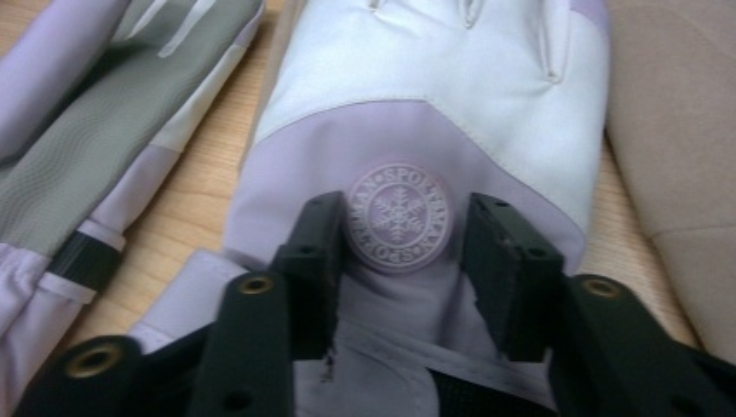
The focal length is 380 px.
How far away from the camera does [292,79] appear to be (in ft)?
0.335

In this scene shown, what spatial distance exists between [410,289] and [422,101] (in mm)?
46

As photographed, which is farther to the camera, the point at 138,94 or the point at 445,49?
the point at 138,94

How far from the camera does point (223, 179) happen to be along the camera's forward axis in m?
0.160

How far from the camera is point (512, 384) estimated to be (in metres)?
0.082

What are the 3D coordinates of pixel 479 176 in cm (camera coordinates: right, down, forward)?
(2.8, -0.8, 9.4)

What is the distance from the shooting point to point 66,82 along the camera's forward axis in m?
0.149

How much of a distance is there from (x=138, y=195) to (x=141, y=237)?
0.058 ft

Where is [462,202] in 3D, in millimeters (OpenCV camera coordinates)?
(24, -2, 95)

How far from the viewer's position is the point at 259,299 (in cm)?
6.2

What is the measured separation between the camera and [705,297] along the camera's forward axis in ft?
0.332

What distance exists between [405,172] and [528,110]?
40 mm

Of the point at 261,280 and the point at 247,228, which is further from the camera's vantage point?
the point at 247,228

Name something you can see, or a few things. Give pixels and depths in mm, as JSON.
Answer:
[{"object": "snowflake badge", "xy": [398, 214], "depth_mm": 91}]

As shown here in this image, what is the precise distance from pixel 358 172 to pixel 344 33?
0.040 meters

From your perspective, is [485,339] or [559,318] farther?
[485,339]

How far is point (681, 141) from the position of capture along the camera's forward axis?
0.120 meters

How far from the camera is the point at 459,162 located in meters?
0.094
